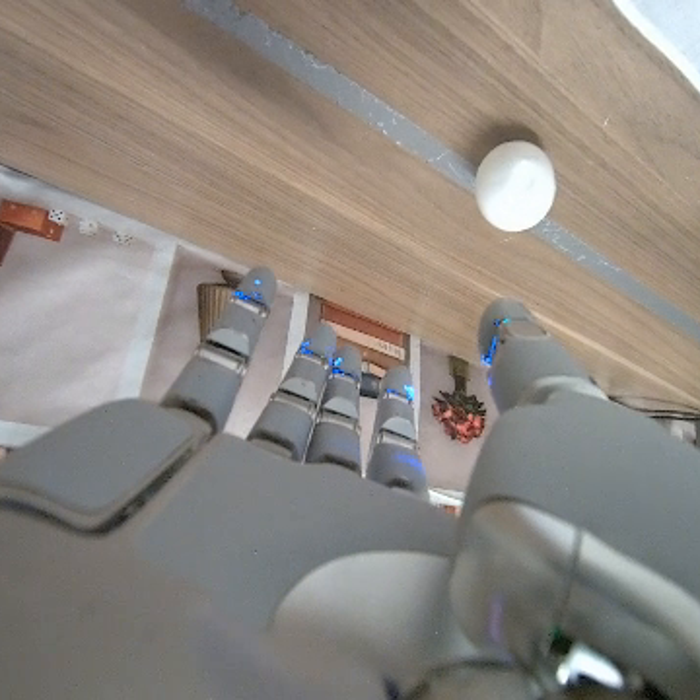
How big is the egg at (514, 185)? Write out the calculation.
Real span ≈ 4.8 cm
Endpoints: (485, 156), (546, 216)
Span in the image = √((546 − 485)² + (216 − 156)²) = 86 px
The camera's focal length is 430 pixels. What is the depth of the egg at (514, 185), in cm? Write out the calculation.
Depth = focal length × real span ÷ span in the image = 430 × 4.8 ÷ 86 = 24.0 cm
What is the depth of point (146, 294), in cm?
42.3
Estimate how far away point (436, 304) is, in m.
0.48
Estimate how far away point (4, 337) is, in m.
0.37
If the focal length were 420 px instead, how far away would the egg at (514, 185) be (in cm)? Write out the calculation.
Depth = focal length × real span ÷ span in the image = 420 × 4.8 ÷ 86 = 23.4 cm
